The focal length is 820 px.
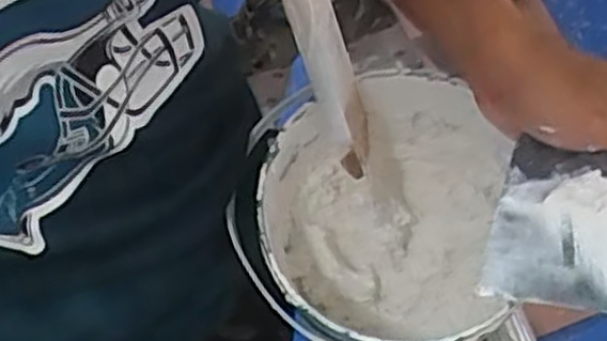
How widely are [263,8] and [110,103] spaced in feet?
0.766

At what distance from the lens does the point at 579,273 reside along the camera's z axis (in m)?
0.436

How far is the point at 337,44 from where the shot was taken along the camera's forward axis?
46.3 cm

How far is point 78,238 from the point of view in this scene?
1.345 feet

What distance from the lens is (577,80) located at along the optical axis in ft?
1.414

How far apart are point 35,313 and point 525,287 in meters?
0.259

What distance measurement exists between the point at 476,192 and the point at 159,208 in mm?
242

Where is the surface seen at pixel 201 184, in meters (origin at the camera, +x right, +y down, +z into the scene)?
(-0.061, 0.008, 0.488)

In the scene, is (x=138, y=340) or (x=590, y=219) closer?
(x=590, y=219)

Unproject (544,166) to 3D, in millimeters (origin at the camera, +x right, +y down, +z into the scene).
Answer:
(134, -2, 453)

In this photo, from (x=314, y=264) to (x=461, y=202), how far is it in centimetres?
11.6

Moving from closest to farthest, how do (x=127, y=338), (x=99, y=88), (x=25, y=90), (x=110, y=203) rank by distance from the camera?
(x=25, y=90)
(x=99, y=88)
(x=110, y=203)
(x=127, y=338)

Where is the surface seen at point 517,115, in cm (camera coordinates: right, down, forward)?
(11.7, -3.0, 44.8)

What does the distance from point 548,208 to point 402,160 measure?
0.591ft

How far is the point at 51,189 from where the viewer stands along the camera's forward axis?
0.384 meters

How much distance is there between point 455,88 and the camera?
51.6 centimetres

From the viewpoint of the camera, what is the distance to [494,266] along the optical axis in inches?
17.52

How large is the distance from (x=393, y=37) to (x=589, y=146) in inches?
13.24

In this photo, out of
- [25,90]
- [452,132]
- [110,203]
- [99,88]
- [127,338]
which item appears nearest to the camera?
[25,90]

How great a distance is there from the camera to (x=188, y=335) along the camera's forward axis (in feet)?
1.782

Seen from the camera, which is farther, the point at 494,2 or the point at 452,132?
the point at 452,132

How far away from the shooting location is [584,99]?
16.87 inches

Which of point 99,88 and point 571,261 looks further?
point 571,261
